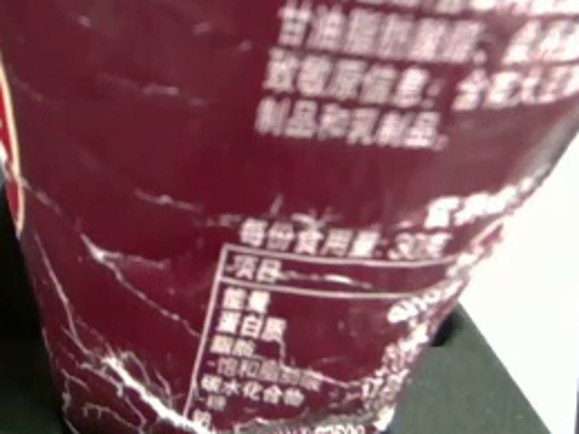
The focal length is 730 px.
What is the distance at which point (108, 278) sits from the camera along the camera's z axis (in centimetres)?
5.7

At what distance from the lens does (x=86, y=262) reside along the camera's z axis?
56 millimetres

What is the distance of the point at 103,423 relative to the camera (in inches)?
2.76

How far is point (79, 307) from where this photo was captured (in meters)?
0.060

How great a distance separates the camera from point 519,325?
507 millimetres

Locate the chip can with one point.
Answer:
[300,81]

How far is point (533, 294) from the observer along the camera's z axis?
0.527m
